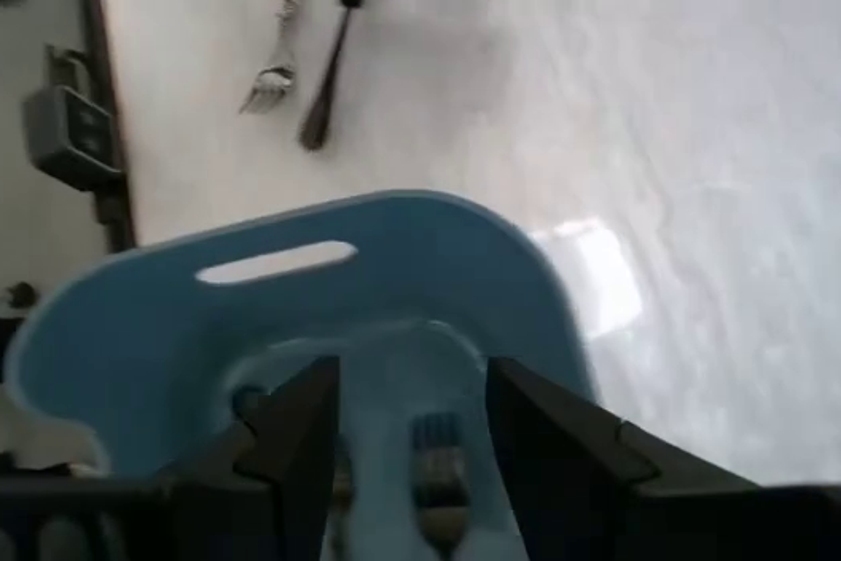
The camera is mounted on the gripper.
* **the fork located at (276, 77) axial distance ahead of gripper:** 9.8 inches.
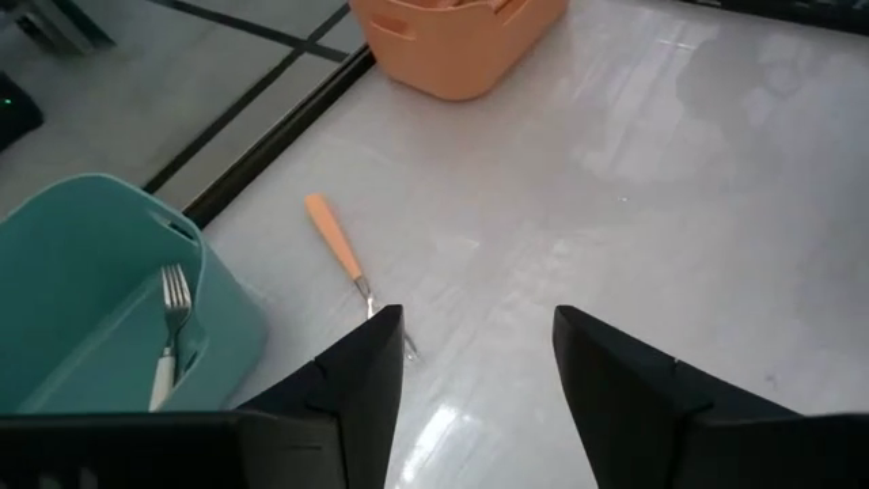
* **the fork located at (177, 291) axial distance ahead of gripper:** 10.5 inches.
